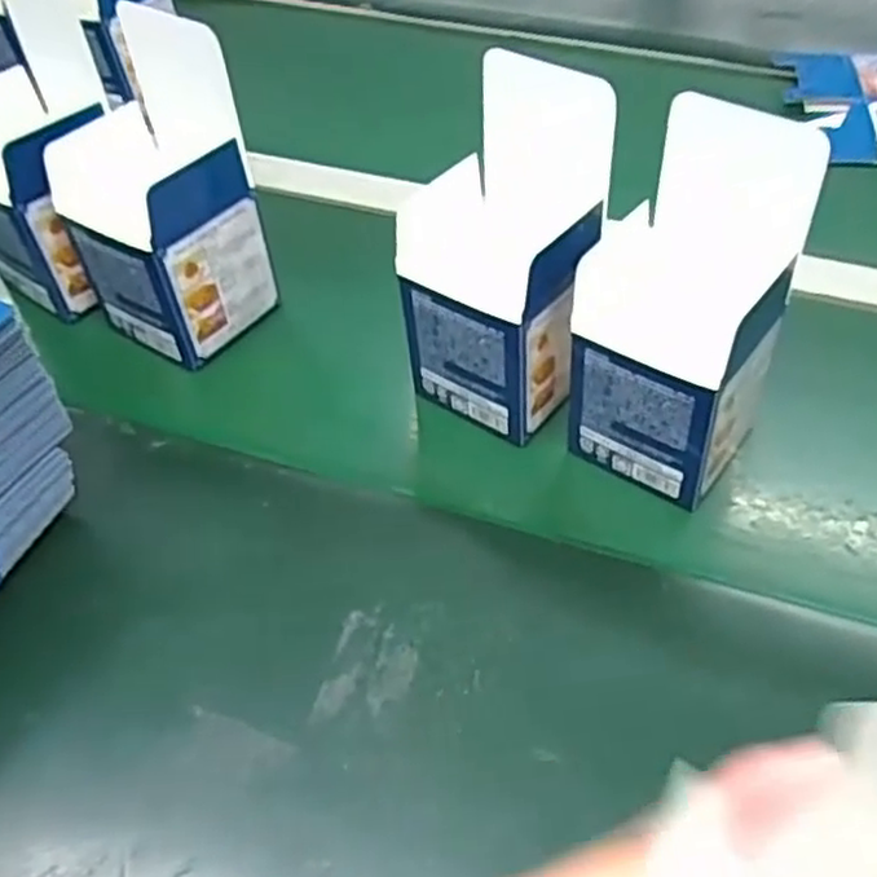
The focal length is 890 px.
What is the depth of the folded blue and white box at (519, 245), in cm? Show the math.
Edges: (534, 57), (459, 415)
Physical span ~ 20.1 cm
Span in the image = sqrt((534 - 459)**2 + (415 - 57)**2) = 366 px
Distance = focal length * physical span / span in the image = 890 * 20.1 / 366 = 48.9 cm
